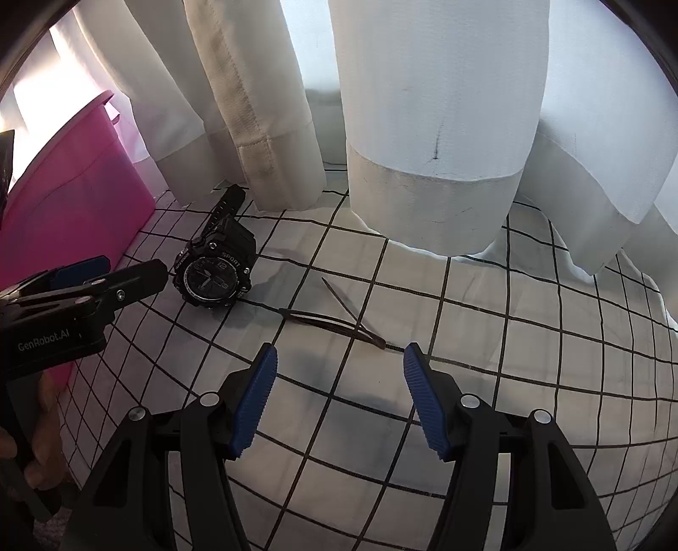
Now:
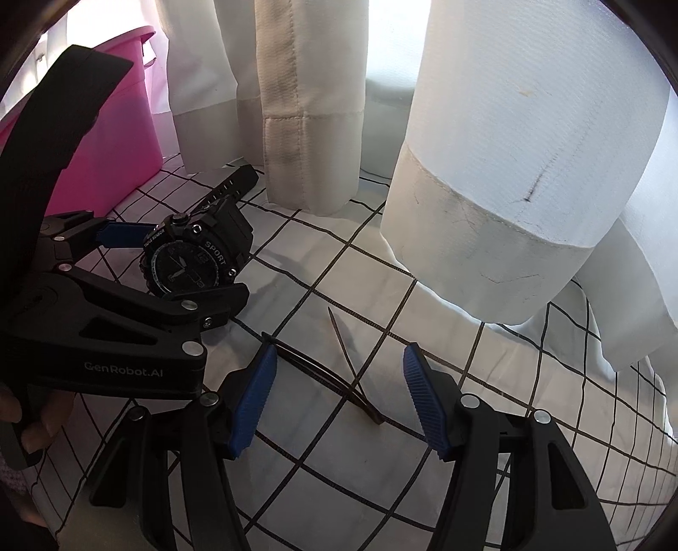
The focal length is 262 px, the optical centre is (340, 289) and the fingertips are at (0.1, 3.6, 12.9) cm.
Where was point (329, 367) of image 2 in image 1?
[336, 317]
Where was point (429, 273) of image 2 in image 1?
[394, 230]
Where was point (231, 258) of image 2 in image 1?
[243, 260]
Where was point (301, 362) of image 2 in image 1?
[313, 321]
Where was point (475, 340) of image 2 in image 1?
[445, 272]
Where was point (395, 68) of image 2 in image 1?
[328, 74]
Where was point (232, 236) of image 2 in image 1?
[239, 244]
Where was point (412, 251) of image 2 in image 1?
[376, 218]
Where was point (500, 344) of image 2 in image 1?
[467, 272]
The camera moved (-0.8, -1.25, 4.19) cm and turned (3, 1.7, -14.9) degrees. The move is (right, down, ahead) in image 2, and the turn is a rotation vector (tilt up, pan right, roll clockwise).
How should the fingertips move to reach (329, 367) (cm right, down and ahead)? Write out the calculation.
Same point in image 1: (336, 317)
Lens distortion: small
Corrected for the turn = (336, 317) rotated by (-3, -1.7, 14.9) degrees = (319, 328)
Parallax in y = 328 − 367 = -39 px
Pixels from centre = 328 − 289 = 39 px
Depth = (focal length × move down − pixels from centre × move ahead) ÷ parallax = (262 × (-1.25) − 39 × 4.19) ÷ (-39) = (-327.5 − 163.41) ÷ (-39) = -490.91 ÷ (-39) = 12.6 cm
Right of the camera ≈ -0.6 cm
Down from the camera ≈ 3.9 cm
From the fingertips = (right, down, depth) − fingertips = (-0.6, 3.9, 12.6) − (0.1, 3.6, 12.9) = (-0.7, 0.3, -0.3) cm
Between the fingers? yes
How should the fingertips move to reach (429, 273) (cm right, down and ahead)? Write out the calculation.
Same point in image 1: (394, 230)
Lens distortion: small
Corrected for the turn = (394, 230) rotated by (-3, -1.7, 14.9) degrees = (397, 259)
Parallax in x = 397 − 429 = -32 px
Pixels from centre = 397 − 340 = 57 px
Depth = (focal length × move right − pixels from centre × move ahead) ÷ parallax = (262 × (-0.8) − 57 × 4.19) ÷ (-32) = (-209.6 − 238.83) ÷ (-32) = -448.43 ÷ (-32) = 14.0 cm
Right of the camera ≈ 5.0 cm
Down from the camera ≈ -0.9 cm
From the fingertips = (right, down, depth) − fingertips = (5.0, -0.9, 14.0) − (0.1, 3.6, 12.9) = (4.9, -4.5, 1.1) cm
Between the fingers? no
